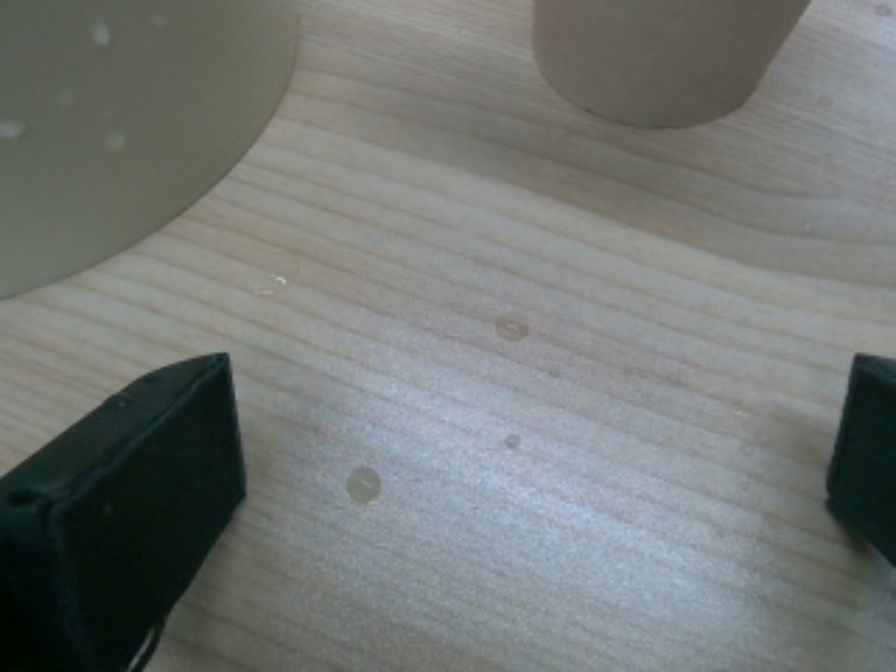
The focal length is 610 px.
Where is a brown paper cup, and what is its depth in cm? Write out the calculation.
Location: (656, 63)
Opposite edges: (539, 63), (768, 63)
Size in the image = 768 - 539 = 229 px
Physical size ≈ 4.7 cm
Distance from the camera = focal length × physical size / size in the image = 610 × 4.7 / 229 = 12.5 cm
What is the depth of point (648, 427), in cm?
10.2
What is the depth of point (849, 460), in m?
0.080
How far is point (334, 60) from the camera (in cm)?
14.2
